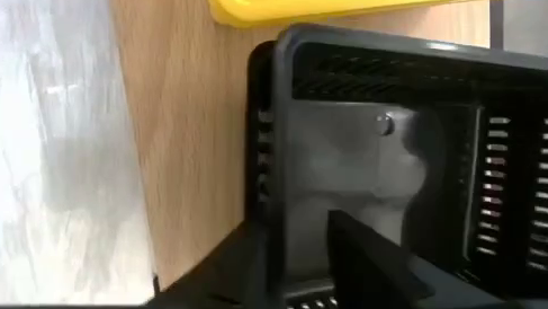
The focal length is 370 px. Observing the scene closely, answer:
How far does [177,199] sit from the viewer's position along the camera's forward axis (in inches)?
6.28

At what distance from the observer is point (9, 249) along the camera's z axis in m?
0.175

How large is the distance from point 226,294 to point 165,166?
10.8cm

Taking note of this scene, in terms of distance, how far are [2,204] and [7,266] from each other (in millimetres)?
31

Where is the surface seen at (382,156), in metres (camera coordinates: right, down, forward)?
(0.055, 0.001, 0.186)

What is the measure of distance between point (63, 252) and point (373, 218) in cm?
16.1

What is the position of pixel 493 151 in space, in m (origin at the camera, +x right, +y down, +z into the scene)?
(0.116, -0.001, 0.193)

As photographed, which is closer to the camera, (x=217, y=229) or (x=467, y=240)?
(x=217, y=229)

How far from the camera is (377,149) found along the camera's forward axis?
18.5cm

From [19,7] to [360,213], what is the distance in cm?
19.0

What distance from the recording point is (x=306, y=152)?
6.76 inches

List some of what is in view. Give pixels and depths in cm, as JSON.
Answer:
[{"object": "black slotted basket", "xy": [442, 159], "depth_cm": 19.8}]

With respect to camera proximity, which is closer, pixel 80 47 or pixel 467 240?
pixel 80 47

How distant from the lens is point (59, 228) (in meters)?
0.182

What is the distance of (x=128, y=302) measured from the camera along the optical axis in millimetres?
199

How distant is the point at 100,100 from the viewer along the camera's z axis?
184 mm

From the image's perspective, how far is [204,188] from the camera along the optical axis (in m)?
0.163

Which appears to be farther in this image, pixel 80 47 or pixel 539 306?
pixel 80 47
